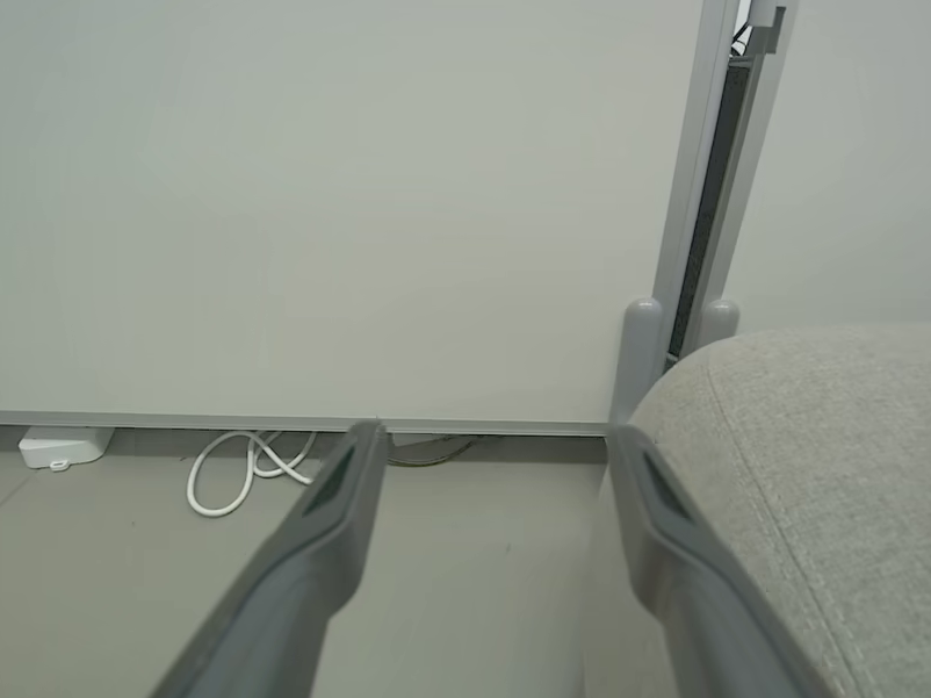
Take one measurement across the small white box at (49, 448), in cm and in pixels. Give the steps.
Real span ≈ 9.9 cm
Endpoints: (20, 448), (104, 449)
Apparent span = √((104 - 20)² + (449 - 448)²) = 84 px
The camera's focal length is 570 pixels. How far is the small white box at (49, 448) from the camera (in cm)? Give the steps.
Depth = focal length · real span / apparent span = 570 · 9.9 / 84 = 67.2 cm
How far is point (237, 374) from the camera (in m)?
0.646
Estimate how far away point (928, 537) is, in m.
0.170
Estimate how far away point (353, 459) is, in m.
0.093
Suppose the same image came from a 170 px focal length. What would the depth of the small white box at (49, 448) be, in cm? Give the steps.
Depth = focal length · real span / apparent span = 170 · 9.9 / 84 = 20.0 cm
